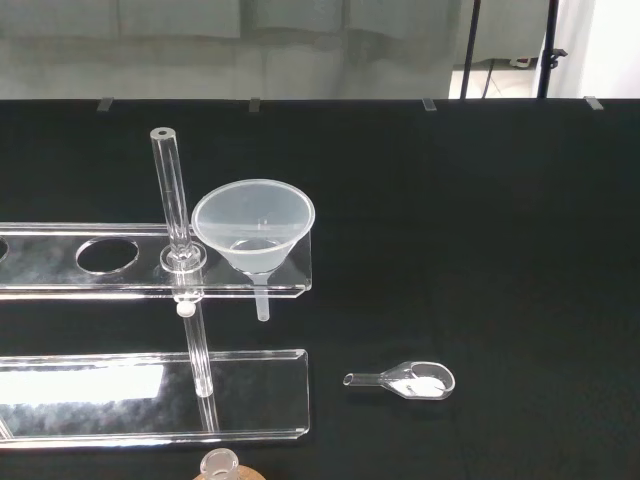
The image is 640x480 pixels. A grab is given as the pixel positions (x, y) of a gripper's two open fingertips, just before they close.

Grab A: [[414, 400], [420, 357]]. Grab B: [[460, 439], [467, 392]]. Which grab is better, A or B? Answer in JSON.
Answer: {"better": "A", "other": "misses"}

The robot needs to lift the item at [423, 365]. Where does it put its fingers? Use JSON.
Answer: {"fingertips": [[415, 400], [421, 357]]}

